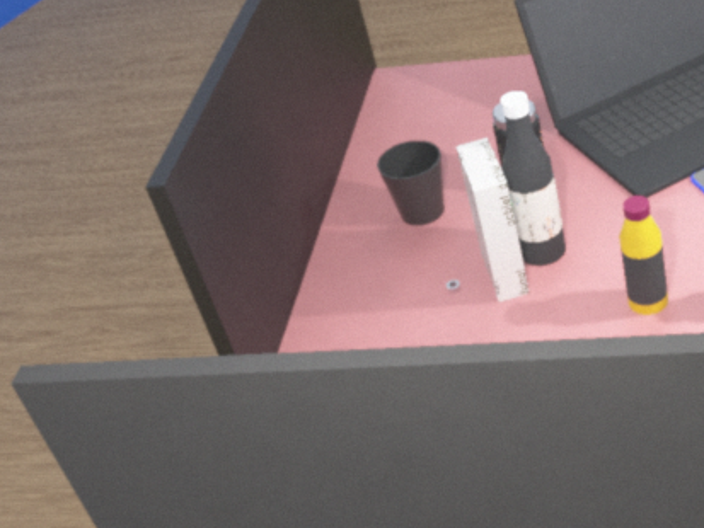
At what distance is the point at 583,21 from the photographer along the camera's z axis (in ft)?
5.514

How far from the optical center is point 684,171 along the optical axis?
1565mm

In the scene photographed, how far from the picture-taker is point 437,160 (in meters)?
1.582

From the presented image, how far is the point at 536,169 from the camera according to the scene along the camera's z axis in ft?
4.664

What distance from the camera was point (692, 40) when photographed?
1.739 m

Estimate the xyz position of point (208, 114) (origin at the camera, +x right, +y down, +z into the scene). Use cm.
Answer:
(-15.4, -16.2, 135.2)

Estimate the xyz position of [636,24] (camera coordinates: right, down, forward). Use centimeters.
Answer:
(40.5, -34.3, 170.6)

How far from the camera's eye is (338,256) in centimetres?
162.6

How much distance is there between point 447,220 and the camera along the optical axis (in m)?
1.627

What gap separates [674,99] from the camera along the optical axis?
5.552ft

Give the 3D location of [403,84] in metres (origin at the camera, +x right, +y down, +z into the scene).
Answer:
(0.079, -0.283, 1.922)

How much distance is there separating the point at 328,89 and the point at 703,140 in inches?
20.93

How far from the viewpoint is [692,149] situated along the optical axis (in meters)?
1.596
